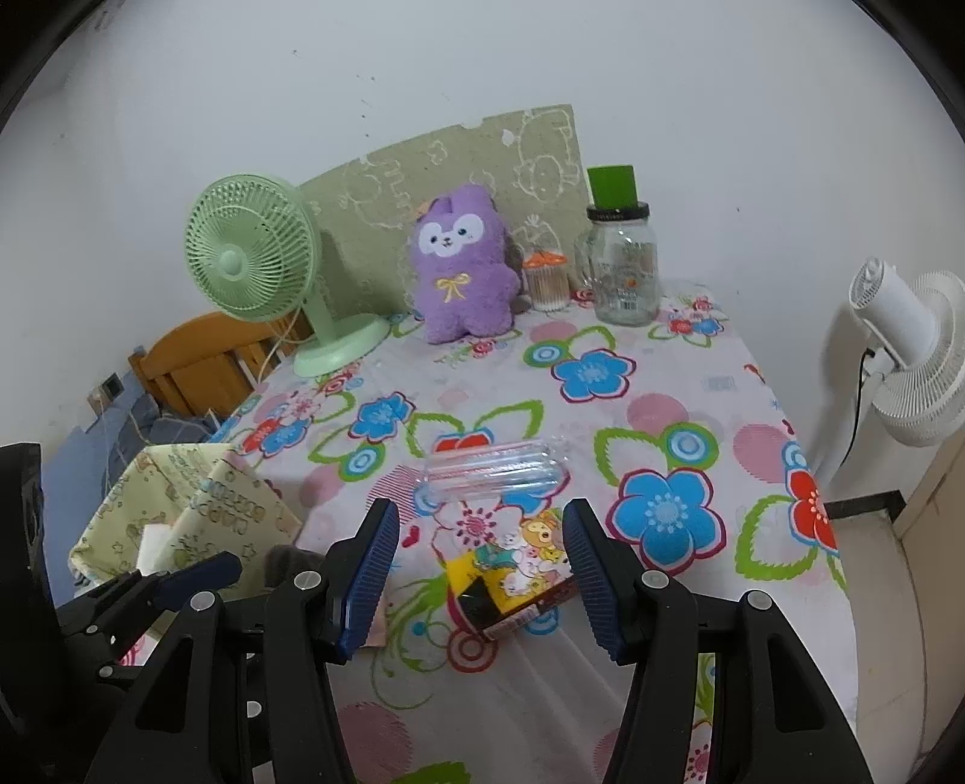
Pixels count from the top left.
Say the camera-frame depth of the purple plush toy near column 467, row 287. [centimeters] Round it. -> 43 cm.
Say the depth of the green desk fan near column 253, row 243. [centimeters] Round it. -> 35 cm.
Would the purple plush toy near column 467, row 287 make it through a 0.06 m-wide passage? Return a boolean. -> False
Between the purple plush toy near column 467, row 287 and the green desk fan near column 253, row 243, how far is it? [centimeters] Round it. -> 27 cm.
